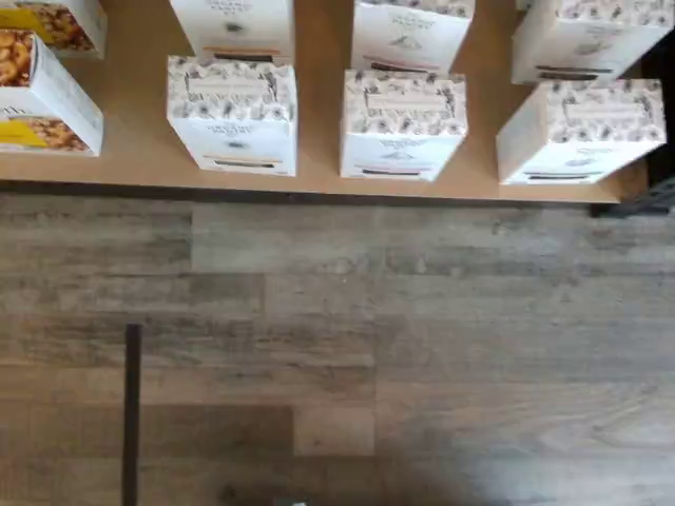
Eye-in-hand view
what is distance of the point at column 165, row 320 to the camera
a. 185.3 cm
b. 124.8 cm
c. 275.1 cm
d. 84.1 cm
d

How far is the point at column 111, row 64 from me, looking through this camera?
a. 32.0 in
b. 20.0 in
a

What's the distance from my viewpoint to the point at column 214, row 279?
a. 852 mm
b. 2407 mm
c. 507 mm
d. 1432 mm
a

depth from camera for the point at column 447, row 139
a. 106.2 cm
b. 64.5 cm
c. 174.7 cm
b

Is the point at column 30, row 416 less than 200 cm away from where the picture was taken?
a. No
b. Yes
b

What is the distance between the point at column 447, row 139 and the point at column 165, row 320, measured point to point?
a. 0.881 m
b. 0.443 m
b

